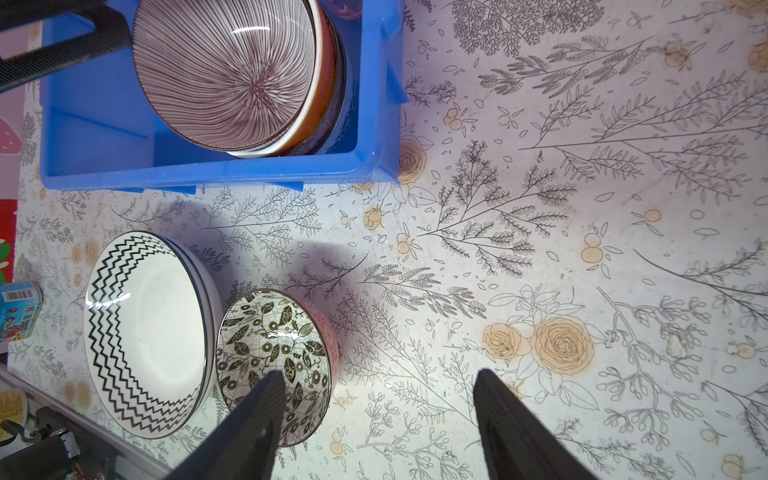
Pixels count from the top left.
> How should I move, left or right, to get my gripper in line with the leaf-patterned bowl at pixel (276, 334)? Format: JSON
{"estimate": "left"}
> Is the leaf-patterned bowl at pixel (276, 334) still farther away than 30 centimeters along the line the tool tip is pointing? Format: JSON
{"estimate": false}
